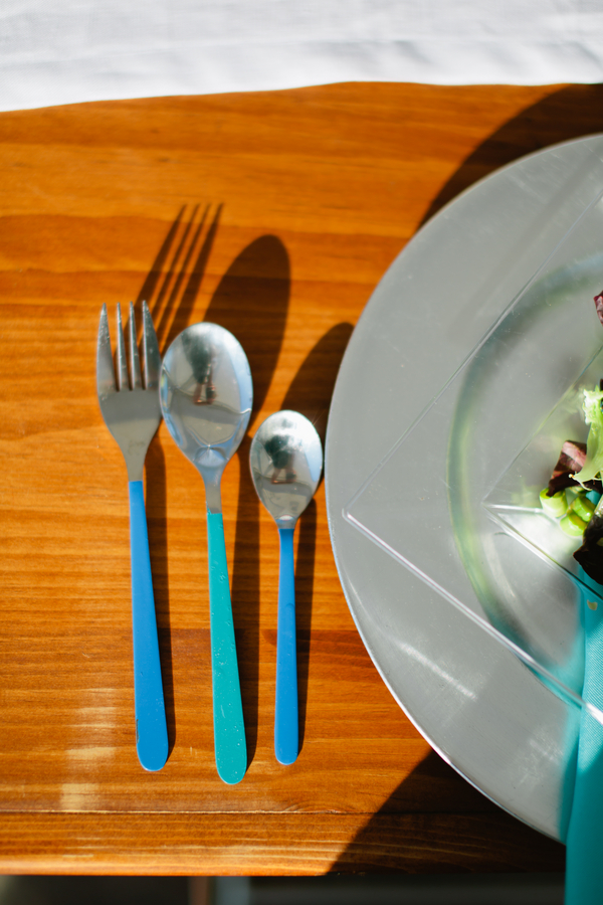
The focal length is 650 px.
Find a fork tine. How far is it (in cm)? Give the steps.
Position in the image: (105, 358)
Edge pixels: (103, 306), (106, 395)
Span in pixels = sqrt((106 - 103)^2 + (395 - 306)^2) = 89 px
True span ≈ 4.0 cm
Distance = focal length * true span / span in pixels = 650 * 4.0 / 89 = 29.2 cm
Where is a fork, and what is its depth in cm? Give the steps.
Position in the image: (133, 442)
Edge pixels: (133, 306), (153, 768)
Span in pixels = sqrt((153 - 133)^2 + (768 - 306)^2) = 462 px
True span ≈ 19.6 cm
Distance = focal length * true span / span in pixels = 650 * 19.6 / 462 = 27.6 cm
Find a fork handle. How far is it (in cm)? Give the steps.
Position in the image: (146, 642)
Edge pixels: (136, 481), (154, 768)
Span in pixels = sqrt((154 - 136)^2 + (768 - 481)^2) = 288 px
True span ≈ 11.4 cm
Distance = focal length * true span / span in pixels = 650 * 11.4 / 288 = 25.7 cm
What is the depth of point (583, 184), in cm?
29.6
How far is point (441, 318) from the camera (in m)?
0.283
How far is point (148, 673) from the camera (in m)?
0.255
